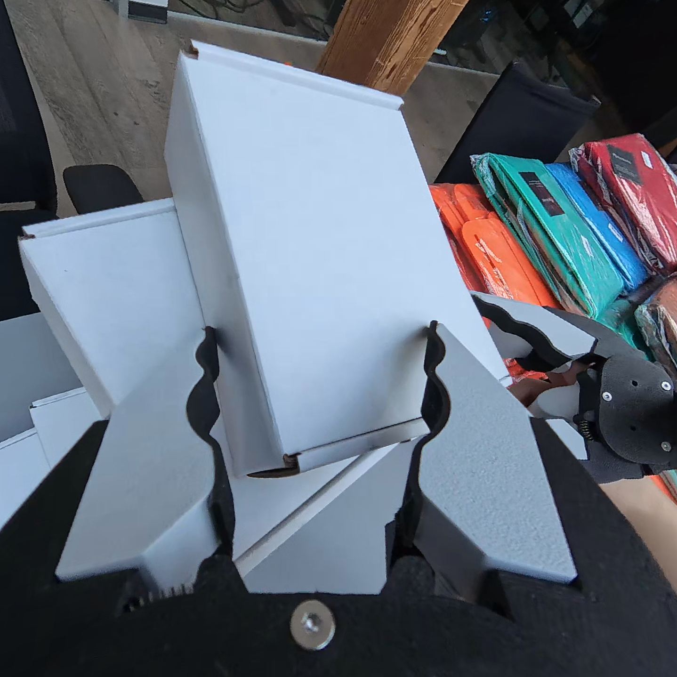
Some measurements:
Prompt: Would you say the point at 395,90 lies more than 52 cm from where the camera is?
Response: yep

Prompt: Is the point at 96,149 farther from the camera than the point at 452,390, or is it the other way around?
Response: the point at 96,149

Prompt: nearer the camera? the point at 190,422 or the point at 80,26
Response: the point at 190,422

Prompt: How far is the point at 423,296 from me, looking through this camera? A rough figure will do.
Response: 16 cm

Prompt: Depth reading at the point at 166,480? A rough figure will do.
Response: 7 cm

